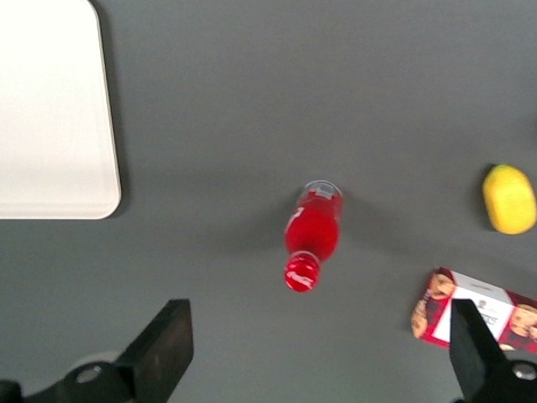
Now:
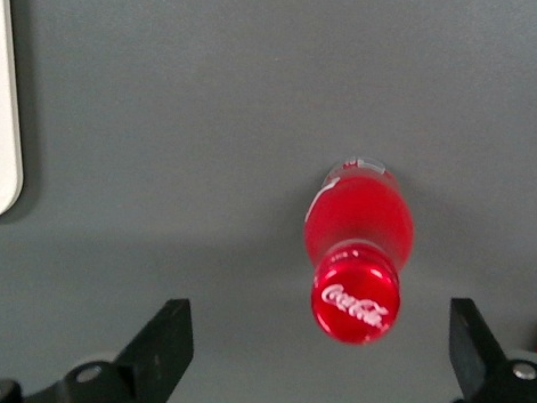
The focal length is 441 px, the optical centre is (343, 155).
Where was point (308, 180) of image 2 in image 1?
[290, 194]
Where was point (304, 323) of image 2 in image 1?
hidden
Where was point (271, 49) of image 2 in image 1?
[266, 118]
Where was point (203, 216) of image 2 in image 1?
[228, 214]
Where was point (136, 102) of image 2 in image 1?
[186, 148]
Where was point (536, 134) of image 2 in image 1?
[425, 167]
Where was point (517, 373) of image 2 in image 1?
on the gripper
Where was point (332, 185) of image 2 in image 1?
[299, 213]
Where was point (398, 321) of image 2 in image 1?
[344, 272]
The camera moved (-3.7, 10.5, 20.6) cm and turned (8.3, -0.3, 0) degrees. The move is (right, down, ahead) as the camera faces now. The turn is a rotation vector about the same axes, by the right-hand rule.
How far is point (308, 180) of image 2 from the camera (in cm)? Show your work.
Same point in image 1: (290, 194)
Lens distortion: small
With the camera's turn undone = (290, 194) rotated by (-8.3, 0.3, 0) degrees = (291, 260)
Parallax in y = 260 − 180 = 80 px
Pixels from centre = 260 − 155 = 105 px
Depth = (focal length × move down − pixels from centre × move ahead) / parallax = (441 × 10.5 − 105 × 20.6) / 80 = (4630.5 − 2163) / 80 = 2467.5 / 80 = 30.8 cm
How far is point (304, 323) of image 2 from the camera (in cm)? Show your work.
Same point in image 1: hidden, so can't triangulate
Depth by eye ≈ 32.5 cm
